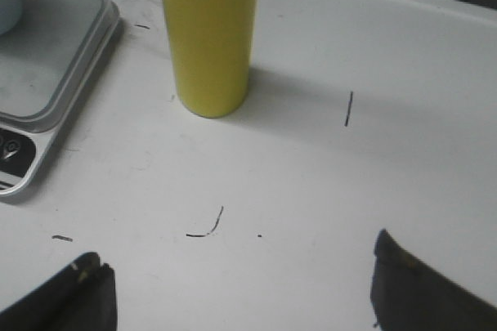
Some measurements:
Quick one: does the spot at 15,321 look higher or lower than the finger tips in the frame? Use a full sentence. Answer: In the frame, the spot at 15,321 appears lower than the finger tips.
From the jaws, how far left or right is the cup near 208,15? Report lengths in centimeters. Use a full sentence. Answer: The left/right gap between the gripper fingers and the cup near 208,15 measures 1.9 centimeters to the left.
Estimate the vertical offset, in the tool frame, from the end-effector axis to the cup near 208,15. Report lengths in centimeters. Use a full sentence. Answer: For the arm to point straight at the cup near 208,15, its up/down shift in the gripper frame is 7.2 centimeters up.
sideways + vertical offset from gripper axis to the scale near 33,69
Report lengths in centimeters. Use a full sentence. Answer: The sideways and vertical offset from the gripper's axis to the scale near 33,69 is 16.1 centimeters to the left and 3.2 centimeters up.
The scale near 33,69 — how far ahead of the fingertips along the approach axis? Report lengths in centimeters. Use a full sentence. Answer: The fingertips would come level with the scale near 33,69 after a forward move of 22.6 centimeters.
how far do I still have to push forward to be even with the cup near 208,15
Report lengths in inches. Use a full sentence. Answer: Along where the gripper points, the separation between its tips and the cup near 208,15 is 6.4 inches.
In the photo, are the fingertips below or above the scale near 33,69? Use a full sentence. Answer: The fingertips appear below the scale near 33,69 in the photo.
